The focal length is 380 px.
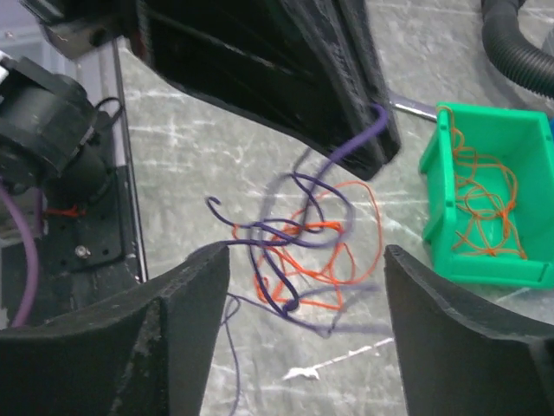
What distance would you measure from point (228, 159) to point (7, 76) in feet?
0.70

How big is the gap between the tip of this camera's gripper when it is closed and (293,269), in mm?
246

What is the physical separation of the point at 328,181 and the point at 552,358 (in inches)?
15.77

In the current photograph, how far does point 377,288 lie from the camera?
1.234 feet

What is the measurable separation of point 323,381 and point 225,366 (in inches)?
3.58

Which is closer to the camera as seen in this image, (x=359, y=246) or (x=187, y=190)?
(x=359, y=246)

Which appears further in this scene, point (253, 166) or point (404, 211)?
point (253, 166)

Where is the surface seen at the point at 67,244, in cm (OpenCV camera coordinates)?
(-21.0, 3.7, 40.4)

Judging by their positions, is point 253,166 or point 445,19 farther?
point 445,19

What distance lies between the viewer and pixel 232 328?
0.37m

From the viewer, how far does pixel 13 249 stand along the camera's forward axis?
0.41 meters

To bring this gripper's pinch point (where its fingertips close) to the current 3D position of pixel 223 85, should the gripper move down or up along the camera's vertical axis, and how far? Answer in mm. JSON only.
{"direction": "up", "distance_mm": 57}

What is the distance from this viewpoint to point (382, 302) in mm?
370

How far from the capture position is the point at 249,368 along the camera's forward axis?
35.0cm

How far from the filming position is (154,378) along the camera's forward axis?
0.09m

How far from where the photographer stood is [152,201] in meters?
0.43

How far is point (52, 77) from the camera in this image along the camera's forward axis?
32.7 cm

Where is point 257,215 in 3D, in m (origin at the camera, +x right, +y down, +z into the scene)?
(-0.020, 0.008, 0.421)

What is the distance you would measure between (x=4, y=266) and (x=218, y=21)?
1.327 feet

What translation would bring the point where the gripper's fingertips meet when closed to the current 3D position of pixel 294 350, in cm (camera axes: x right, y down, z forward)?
(0.6, 11.6, 20.5)

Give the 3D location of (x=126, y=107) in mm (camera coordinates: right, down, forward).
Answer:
(-189, -127, 500)

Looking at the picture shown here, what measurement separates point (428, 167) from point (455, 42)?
25.2 cm

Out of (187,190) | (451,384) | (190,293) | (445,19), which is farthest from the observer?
(445,19)

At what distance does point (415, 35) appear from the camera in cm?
54.4

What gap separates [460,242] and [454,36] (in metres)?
0.34

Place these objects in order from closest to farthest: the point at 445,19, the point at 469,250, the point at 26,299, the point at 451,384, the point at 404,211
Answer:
1. the point at 451,384
2. the point at 26,299
3. the point at 469,250
4. the point at 404,211
5. the point at 445,19

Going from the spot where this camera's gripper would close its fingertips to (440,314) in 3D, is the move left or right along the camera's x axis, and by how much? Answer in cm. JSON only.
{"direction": "right", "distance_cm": 2.4}
